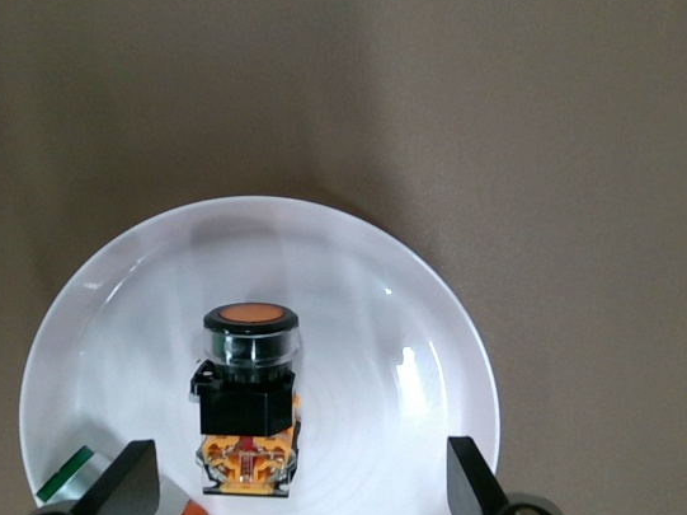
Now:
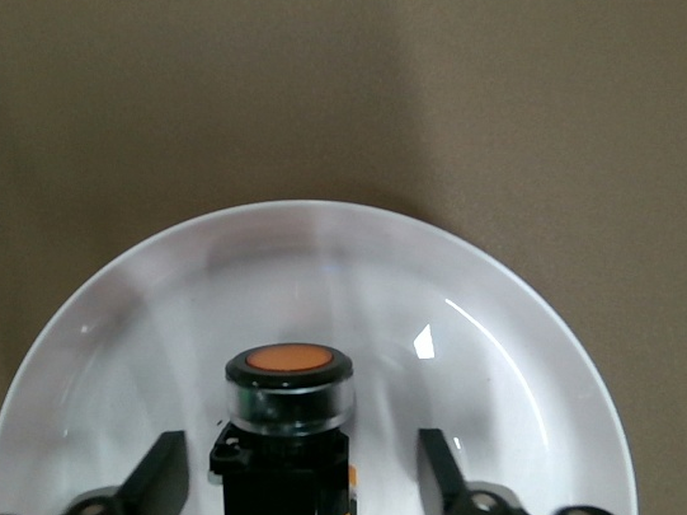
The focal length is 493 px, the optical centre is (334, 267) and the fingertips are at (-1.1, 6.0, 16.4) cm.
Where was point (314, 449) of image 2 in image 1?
[267, 378]
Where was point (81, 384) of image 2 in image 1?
[93, 326]
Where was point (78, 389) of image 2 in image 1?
[90, 330]
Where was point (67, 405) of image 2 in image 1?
[82, 341]
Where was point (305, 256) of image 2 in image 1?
[268, 237]
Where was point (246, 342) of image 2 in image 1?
[221, 299]
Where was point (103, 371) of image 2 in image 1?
[110, 317]
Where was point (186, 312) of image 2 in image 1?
[174, 275]
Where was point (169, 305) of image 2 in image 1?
[161, 270]
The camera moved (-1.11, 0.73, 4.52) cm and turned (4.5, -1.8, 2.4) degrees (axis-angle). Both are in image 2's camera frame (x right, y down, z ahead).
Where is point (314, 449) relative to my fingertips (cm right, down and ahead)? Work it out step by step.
In image 1: (267, 378)
Lens distortion: small
Without the rotation = (267, 378) rotated by (-4.5, 1.8, -2.4) degrees = (287, 421)
Parallax in y = 421 − 449 = -28 px
Pixels from centre = 421 − 267 = 154 px
Depth = (focal length × move down − pixels from centre × move ahead) / parallax = (493 × 0.73 − 154 × 4.52) / (-28) = (359.89 − 696.08) / (-28) = -336.19 / (-28) = 12.0 cm
Right of the camera = (x − centre x) × depth / focal length = (314 − 334) × 12.0 / 493 = -0.5 cm
Down from the camera = (y − centre y) × depth / focal length = (449 − 267) × 12.0 / 493 = 4.4 cm
From the fingertips = (right, down, depth) − fingertips = (-0.5, 4.4, 12.0) − (-1.1, 6.0, 16.4) = (0.6, -1.6, -4.4) cm
Would the fingertips close on that exact spot? no
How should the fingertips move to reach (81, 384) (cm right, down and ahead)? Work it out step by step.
In image 1: (93, 326)
Lens distortion: small
Without the rotation = (93, 326) rotated by (-4.5, 1.8, -2.4) degrees = (112, 374)
Parallax in x = 112 − 81 = 31 px
Pixels from centre = 112 − 334 = -222 px
Depth = (focal length × move right − pixels from centre × move ahead) / parallax = (493 × (-1.11) − (-222) × 4.52) / 31 = (-547.23 − (-1003.44)) / 31 = 456.21 / 31 = 14.7 cm
Right of the camera = (x − centre x) × depth / focal length = (81 − 334) × 14.7 / 493 = -7.5 cm
Down from the camera = (y − centre y) × depth / focal length = (384 − 267) × 14.7 / 493 = 3.5 cm
From the fingertips = (right, down, depth) − fingertips = (-7.5, 3.5, 14.7) − (-1.1, 6.0, 16.4) = (-6.4, -2.5, -1.7) cm
Would the fingertips close on that exact spot? no
